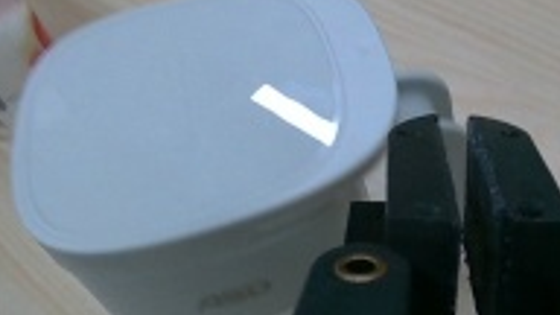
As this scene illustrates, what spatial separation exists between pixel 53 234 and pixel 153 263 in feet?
0.066

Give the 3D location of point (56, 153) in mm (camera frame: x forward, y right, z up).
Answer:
(151, -48, 1)

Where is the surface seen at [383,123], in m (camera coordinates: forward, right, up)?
(0.138, 0.023, 0.007)

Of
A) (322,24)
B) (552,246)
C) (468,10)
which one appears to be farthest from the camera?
(468,10)

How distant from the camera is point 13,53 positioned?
265mm

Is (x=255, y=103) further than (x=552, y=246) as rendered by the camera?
Yes

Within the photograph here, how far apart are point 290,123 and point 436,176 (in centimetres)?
6.0

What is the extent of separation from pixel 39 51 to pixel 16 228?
0.075 m

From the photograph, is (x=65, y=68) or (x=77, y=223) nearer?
(x=77, y=223)

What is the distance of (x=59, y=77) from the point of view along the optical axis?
165 mm

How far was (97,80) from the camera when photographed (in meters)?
0.162

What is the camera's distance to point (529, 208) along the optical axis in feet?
0.246

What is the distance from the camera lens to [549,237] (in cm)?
7.2

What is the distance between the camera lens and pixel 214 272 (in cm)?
14.2

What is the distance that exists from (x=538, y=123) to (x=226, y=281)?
0.177 m

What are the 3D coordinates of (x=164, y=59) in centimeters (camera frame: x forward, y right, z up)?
(16.2, -2.7, 2.4)

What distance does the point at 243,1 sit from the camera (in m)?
0.169

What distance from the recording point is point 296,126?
0.143 metres

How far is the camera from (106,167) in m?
0.146

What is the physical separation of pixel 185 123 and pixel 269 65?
0.079 ft

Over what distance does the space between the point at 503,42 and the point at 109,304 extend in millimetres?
224

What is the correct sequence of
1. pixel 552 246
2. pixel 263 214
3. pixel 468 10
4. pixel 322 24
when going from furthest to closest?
pixel 468 10, pixel 322 24, pixel 263 214, pixel 552 246

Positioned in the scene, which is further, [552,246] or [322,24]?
[322,24]
